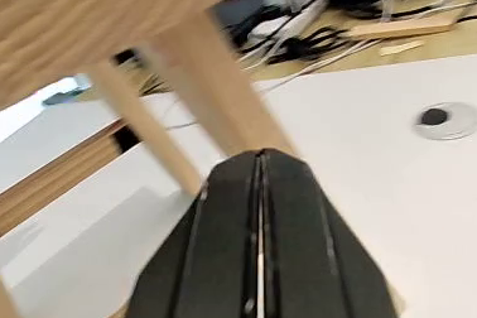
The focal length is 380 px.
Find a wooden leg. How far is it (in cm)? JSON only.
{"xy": [191, 56], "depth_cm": 13.7}
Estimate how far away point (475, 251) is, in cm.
24.7
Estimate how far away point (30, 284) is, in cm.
36.6
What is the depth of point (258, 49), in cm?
67.3
